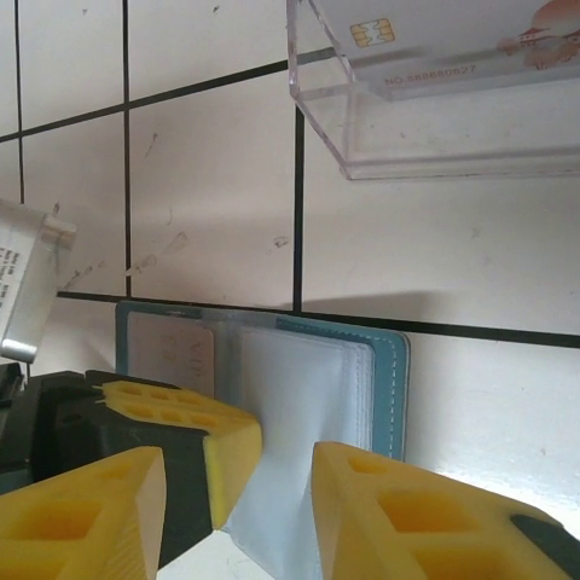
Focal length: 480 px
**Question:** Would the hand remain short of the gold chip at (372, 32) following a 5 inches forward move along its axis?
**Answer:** No

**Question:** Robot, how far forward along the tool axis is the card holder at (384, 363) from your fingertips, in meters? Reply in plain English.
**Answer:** Looking down the gripper's axis, the fingertips are behind the card holder at (384, 363) by 0.063 meters.

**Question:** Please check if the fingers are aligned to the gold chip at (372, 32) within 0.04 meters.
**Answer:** No

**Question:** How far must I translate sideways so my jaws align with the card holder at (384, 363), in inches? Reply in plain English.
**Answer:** The side offset from the fingertips to the card holder at (384, 363) works out to 2.0 inches to the right.

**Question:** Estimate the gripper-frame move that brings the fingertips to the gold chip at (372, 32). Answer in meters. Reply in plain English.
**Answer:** In the end effector's own frame, reaching the gold chip at (372, 32) takes a move of 0.041 meters to the right, 0.079 meters up and 0.091 meters forward.

